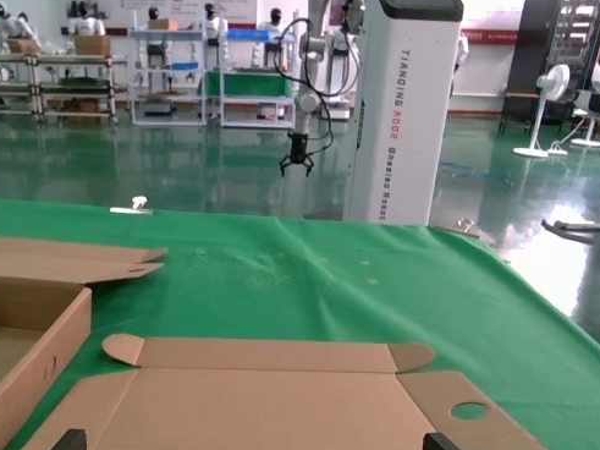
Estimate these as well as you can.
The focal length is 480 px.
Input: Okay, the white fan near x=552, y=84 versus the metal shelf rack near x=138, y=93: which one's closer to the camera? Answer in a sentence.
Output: Of the white fan near x=552, y=84 and the metal shelf rack near x=138, y=93, the one in front from the camera's view is the white fan.
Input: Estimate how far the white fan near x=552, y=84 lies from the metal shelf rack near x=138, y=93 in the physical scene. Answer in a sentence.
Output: Between the metal shelf rack near x=138, y=93 and the white fan near x=552, y=84, the distance is 402.7 centimeters.
